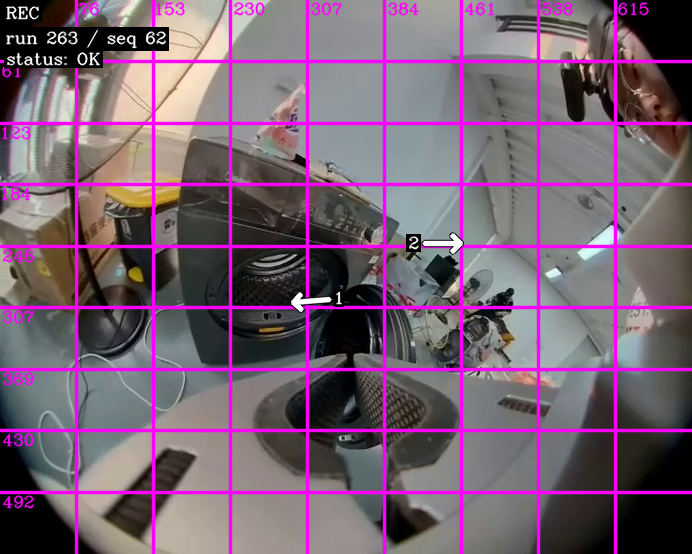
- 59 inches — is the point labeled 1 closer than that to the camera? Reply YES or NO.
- YES
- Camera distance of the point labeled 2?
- The camera sees the point labeled 2 at a depth of 109.9 inches.
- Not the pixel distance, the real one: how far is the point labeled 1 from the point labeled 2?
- The point labeled 1 and the point labeled 2 are 130.5 inches apart.
